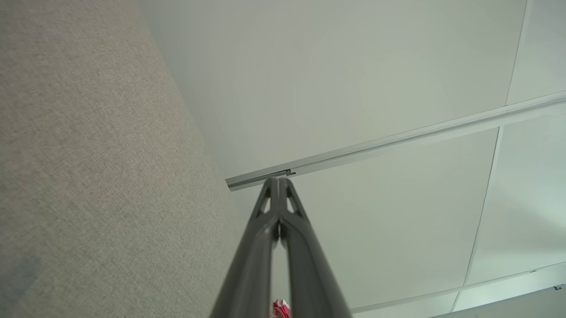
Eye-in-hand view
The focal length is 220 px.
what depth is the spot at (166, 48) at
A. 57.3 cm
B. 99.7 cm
A. 57.3 cm
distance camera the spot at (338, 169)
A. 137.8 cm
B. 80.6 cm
B. 80.6 cm
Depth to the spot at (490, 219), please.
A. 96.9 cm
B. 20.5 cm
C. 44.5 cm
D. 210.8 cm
A. 96.9 cm
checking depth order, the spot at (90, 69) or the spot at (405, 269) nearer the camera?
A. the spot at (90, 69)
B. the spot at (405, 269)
A. the spot at (90, 69)
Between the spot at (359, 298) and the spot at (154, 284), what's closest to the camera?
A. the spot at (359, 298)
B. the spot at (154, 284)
B. the spot at (154, 284)
